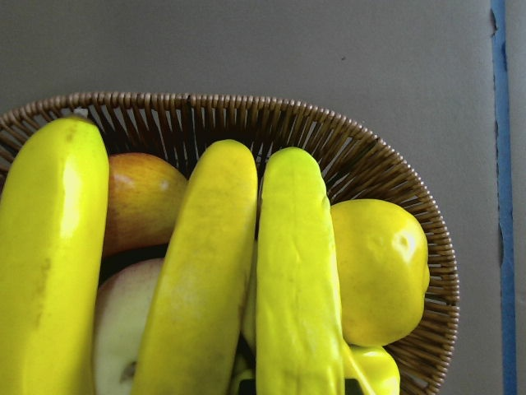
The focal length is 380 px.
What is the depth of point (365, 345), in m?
0.20
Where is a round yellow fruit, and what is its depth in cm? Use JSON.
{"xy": [380, 239], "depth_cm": 18.3}
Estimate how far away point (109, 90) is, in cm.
24.7
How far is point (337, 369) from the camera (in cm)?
11.1
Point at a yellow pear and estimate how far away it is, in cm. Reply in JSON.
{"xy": [146, 185], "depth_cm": 19.4}
